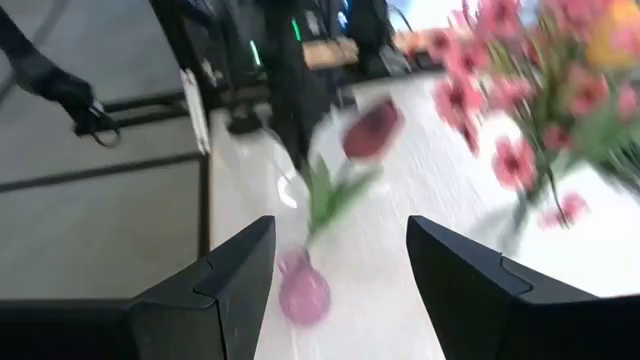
Input: Rotating the picture 90 degrees counterclockwise, which would sit farther right, the pink vase located at (x=305, y=294) or the yellow tulip located at (x=605, y=56)?
Options: the yellow tulip | the pink vase
Output: the pink vase
Input: After a left-right flip of the image, is the pink vase located at (x=305, y=294) to the right or left of the yellow tulip located at (x=605, y=56)?
Options: right | left
Output: right
Input: When pixel columns are numbered from the left, which object has the smaller column index, the yellow tulip located at (x=605, y=56) or the pink vase located at (x=305, y=294)?
Options: the pink vase | the yellow tulip
Output: the pink vase
Input: With focus locked on the yellow tulip located at (x=605, y=56), does the pink vase located at (x=305, y=294) sit in front of the focus or behind the focus?
Options: behind the focus | in front of the focus
Output: behind the focus
Input: A robot must reject the incorrect claim about distance to the camera. Which does it reject: the yellow tulip located at (x=605, y=56) is nearer or the pink vase located at (x=305, y=294) is nearer?
Options: the pink vase is nearer | the yellow tulip is nearer
Output: the pink vase is nearer
